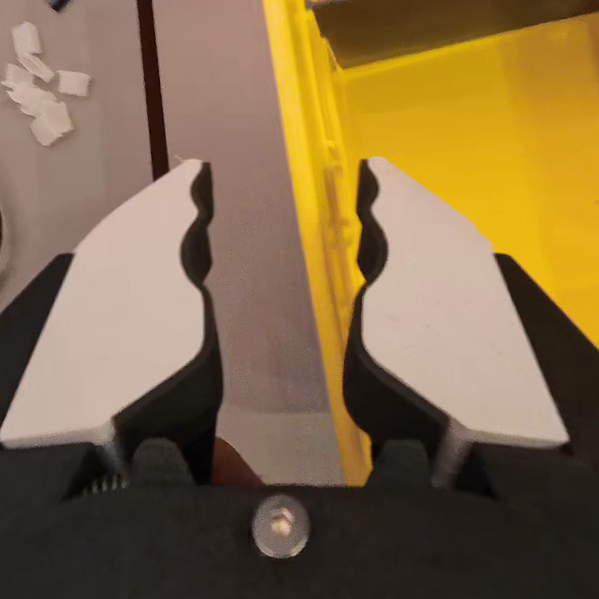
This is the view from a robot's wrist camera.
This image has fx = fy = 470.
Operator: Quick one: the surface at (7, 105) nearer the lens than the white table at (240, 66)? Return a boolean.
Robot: False
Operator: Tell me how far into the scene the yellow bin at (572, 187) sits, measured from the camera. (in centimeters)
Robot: Approximately 19.2 cm
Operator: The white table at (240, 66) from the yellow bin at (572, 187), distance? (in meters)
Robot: Approximately 0.156 m
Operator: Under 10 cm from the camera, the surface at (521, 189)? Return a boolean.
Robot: False
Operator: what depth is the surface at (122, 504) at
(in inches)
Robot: Approximately 2.2 in
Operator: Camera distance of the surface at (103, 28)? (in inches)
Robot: Approximately 8.8 in
